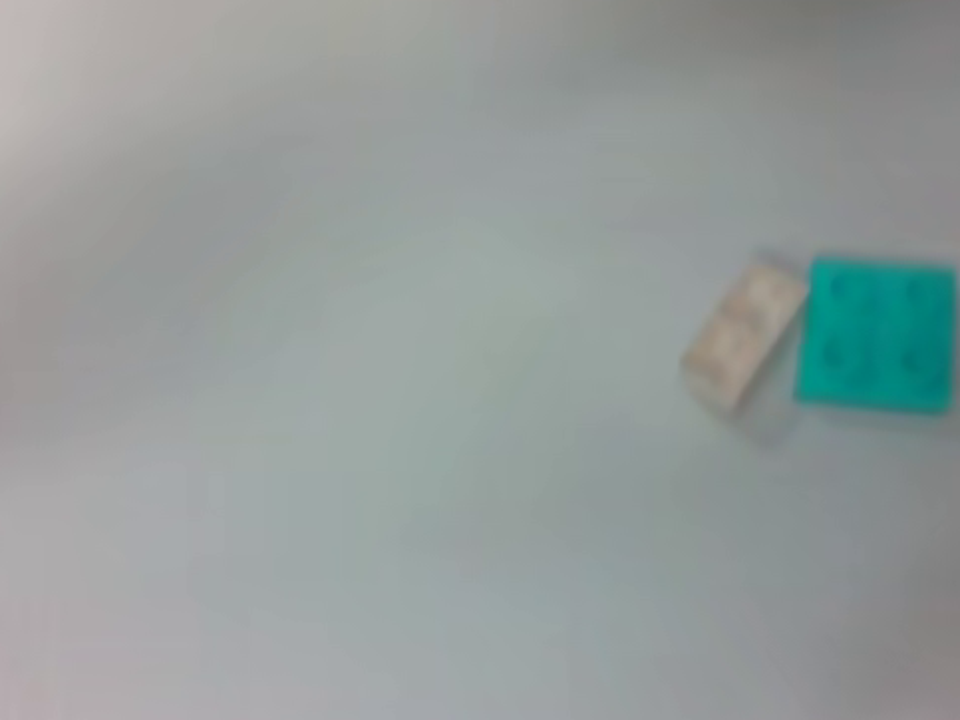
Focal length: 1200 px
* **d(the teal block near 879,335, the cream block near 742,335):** 1.2 in.
